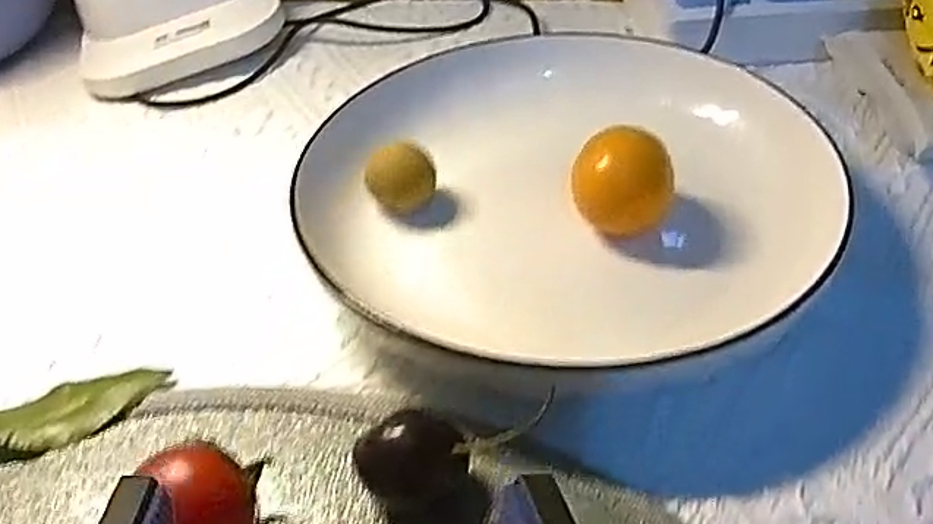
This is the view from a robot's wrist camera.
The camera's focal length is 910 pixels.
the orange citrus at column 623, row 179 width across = 34mm
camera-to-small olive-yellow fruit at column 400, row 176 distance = 297mm
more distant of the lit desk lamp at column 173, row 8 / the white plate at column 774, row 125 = the lit desk lamp
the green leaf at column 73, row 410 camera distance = 262mm
